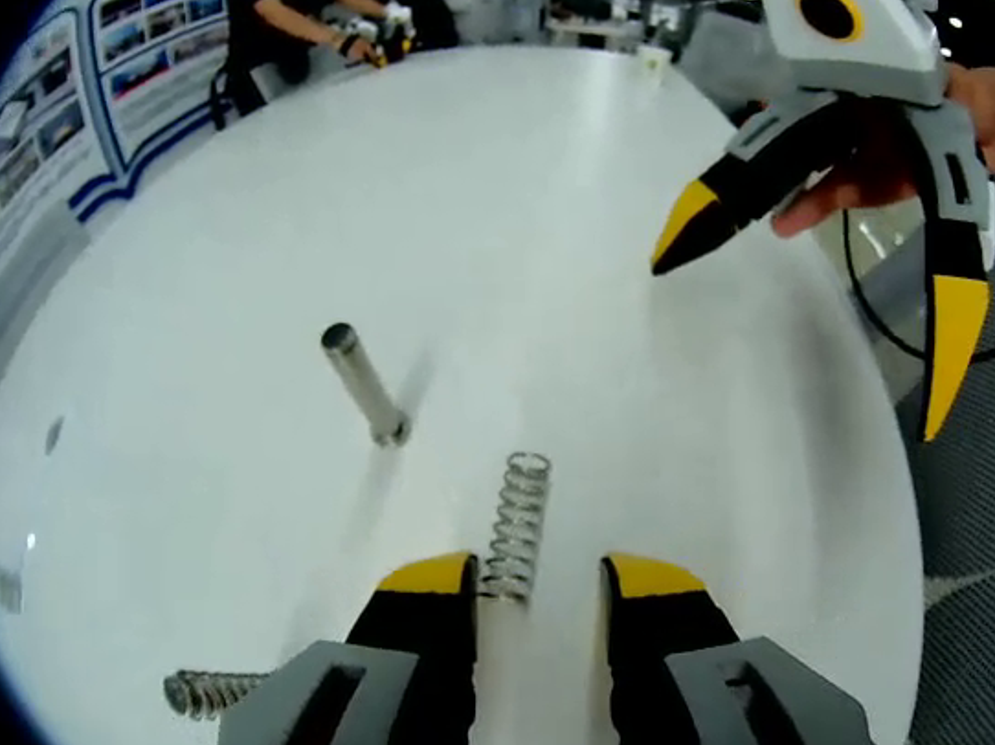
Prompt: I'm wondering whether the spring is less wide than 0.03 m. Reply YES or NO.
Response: YES.

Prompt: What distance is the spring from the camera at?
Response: I'd estimate 0.128 m.

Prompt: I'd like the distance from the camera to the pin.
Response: 0.117 m, roughly.

